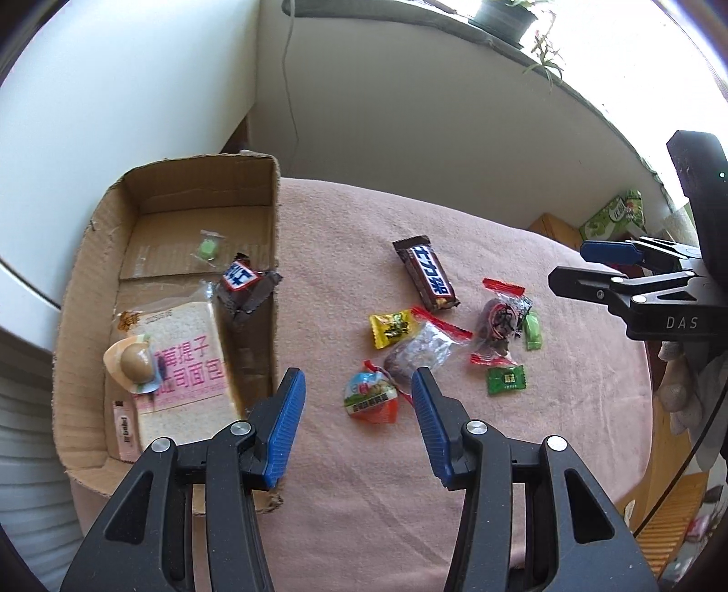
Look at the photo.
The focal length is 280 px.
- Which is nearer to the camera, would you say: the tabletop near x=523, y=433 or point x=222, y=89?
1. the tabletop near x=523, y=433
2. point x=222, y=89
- 1.
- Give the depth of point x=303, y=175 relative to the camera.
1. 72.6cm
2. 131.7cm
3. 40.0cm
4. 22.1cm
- 1.
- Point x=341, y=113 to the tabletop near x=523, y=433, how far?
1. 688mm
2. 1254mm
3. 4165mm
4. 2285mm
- 1.
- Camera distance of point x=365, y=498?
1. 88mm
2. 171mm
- 2.
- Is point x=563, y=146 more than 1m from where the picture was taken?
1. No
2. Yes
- 1.
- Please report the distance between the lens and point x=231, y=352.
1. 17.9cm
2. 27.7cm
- 1.
